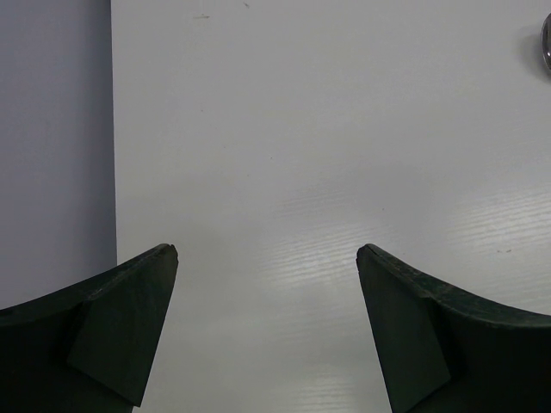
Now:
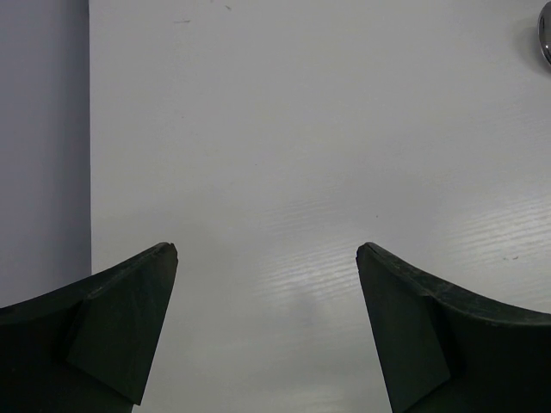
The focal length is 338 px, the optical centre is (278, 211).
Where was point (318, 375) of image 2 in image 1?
[324, 352]
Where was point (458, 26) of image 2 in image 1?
[466, 30]
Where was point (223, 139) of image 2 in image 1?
[240, 133]
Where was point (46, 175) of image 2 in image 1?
[73, 163]
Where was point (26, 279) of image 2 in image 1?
[57, 259]
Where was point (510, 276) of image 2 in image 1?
[502, 267]
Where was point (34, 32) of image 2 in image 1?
[60, 25]
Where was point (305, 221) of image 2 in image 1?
[316, 212]
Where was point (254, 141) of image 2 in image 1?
[269, 136]
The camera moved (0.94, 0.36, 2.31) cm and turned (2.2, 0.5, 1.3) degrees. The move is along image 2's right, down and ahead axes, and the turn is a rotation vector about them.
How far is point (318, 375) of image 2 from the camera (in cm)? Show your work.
In image 1: (324, 352)
Lens distortion: small
Without the rotation = (324, 352) rotated by (-2.2, -0.5, -1.3) degrees = (325, 366)
Shift in y = 366 - 375 = -9 px, too small to triangulate
Depth by eye: about 25.4 cm
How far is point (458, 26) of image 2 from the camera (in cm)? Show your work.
In image 1: (466, 30)
Lens distortion: small
Without the rotation = (466, 30) rotated by (-2.2, -0.5, -1.3) degrees = (455, 43)
Shift in y = 43 - 26 = 17 px
Pixels from centre = 43 - 211 = -168 px
Depth = (focal length * move down - pixels from centre * move ahead) / shift = (338 * 0.36 - (-168) * 2.31) / 17 = (121.68 - (-388.08)) / 17 = 509.76 / 17 = 30.0 cm
